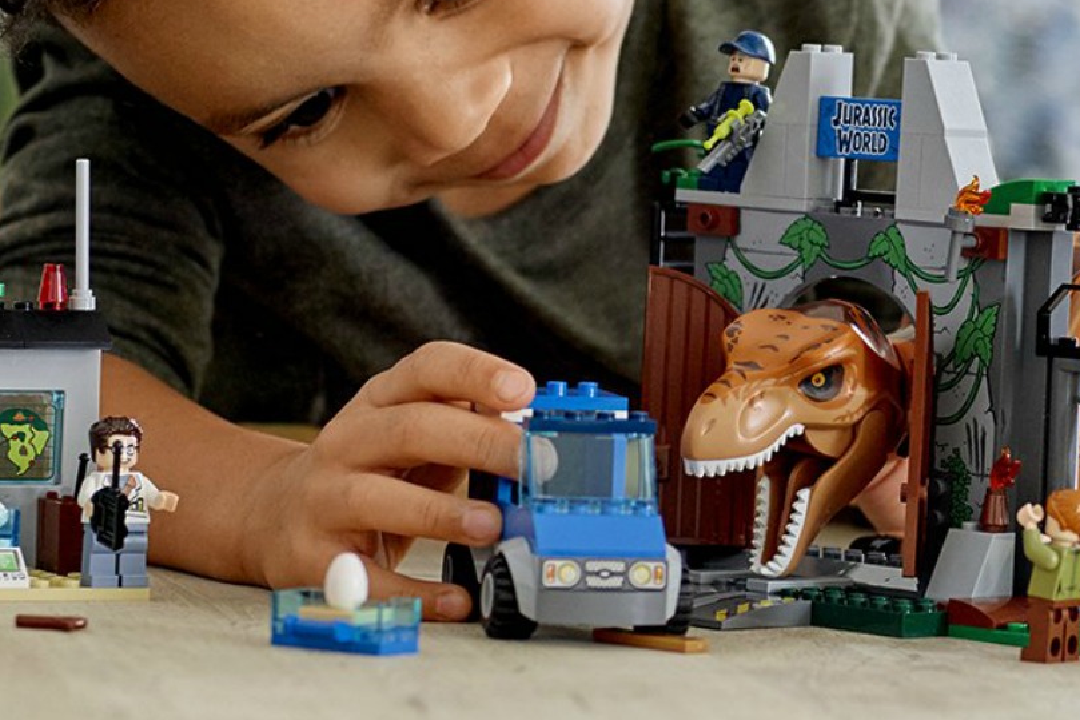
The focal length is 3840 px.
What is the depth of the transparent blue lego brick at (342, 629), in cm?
86.6
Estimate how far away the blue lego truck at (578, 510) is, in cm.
88.2
